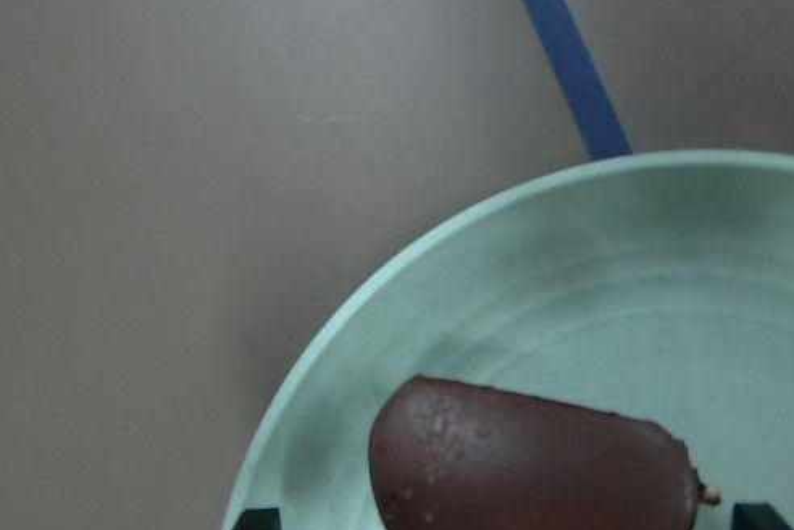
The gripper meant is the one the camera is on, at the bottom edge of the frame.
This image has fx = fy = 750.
- sideways and up-down TCP shift to the plate at pixel (756,302): right by 5.8 cm, up by 4.6 cm
- remaining gripper advance to the plate at pixel (756,302): 1.1 cm
